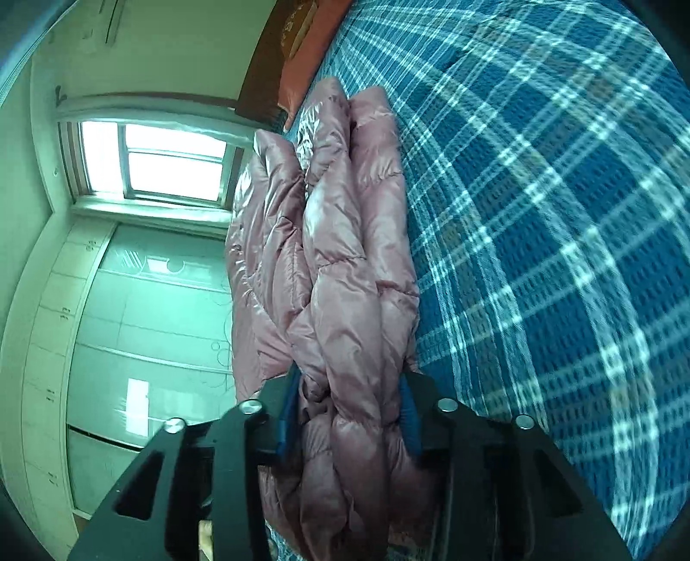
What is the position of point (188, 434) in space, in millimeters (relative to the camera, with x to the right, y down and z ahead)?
(-50, 45, 63)

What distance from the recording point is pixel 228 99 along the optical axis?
4.299ft

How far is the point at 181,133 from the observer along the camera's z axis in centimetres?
155.6

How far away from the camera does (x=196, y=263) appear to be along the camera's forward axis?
2.201 metres

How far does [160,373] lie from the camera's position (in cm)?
170.1

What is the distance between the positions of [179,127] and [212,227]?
109.2cm

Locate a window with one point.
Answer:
(172, 164)

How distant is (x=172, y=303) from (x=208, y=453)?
242.4 centimetres

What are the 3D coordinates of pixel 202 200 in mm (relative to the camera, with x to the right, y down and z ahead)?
(-1437, -873, 2185)

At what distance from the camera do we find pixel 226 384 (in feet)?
6.287

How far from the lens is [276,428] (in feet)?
0.234

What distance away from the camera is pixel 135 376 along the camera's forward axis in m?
1.582

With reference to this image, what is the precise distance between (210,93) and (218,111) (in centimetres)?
15.9

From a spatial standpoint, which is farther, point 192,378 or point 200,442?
point 192,378

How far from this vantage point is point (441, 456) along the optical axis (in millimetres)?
62

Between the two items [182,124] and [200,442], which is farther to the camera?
[182,124]

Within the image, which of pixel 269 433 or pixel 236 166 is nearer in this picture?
pixel 269 433

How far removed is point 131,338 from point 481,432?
251.7 cm
